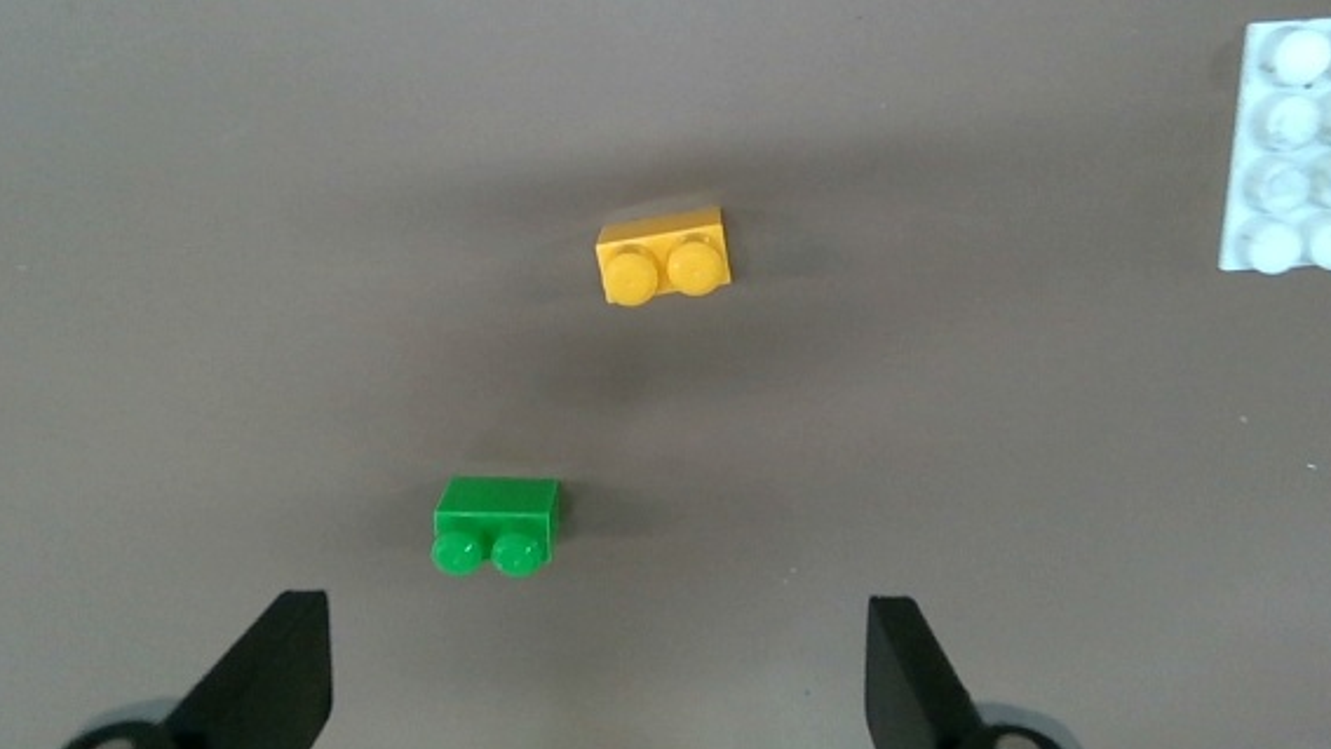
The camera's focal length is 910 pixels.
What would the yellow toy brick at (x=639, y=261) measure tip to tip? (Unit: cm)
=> 5.9
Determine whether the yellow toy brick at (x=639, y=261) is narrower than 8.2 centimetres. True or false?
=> True.
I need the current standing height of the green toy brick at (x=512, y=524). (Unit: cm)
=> 5.2
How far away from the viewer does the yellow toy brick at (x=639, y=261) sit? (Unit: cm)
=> 43.1
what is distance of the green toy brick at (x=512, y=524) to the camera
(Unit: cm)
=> 48.8
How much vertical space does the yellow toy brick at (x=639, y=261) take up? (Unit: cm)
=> 5.3
